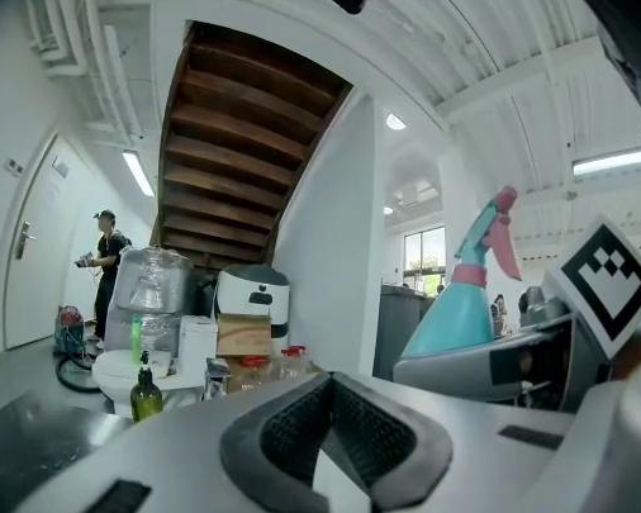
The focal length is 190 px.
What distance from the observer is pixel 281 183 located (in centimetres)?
174.4

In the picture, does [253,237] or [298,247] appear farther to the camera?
[253,237]

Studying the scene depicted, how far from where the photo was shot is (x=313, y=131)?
1479 mm

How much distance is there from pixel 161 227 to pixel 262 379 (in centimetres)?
191.7

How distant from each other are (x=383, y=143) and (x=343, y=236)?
65.9cm

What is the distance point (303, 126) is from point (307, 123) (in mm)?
37

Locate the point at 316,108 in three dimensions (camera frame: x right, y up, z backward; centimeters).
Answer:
(-4.9, 122.8, -139.8)

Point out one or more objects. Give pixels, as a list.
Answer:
- spray bottle (465, 312)

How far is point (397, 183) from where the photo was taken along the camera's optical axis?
5100 mm

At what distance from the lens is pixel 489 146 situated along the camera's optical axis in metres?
1.490

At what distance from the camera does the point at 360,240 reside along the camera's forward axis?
993 mm

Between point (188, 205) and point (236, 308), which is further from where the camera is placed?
point (188, 205)

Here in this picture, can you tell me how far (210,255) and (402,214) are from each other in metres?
5.994

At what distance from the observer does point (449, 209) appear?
140.2cm

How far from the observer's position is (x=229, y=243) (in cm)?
224.3

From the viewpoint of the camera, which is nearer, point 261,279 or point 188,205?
point 261,279

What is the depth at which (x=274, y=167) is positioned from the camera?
170.1 centimetres

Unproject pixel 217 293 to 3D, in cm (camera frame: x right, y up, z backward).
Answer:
(-75.7, -25.5, -129.2)
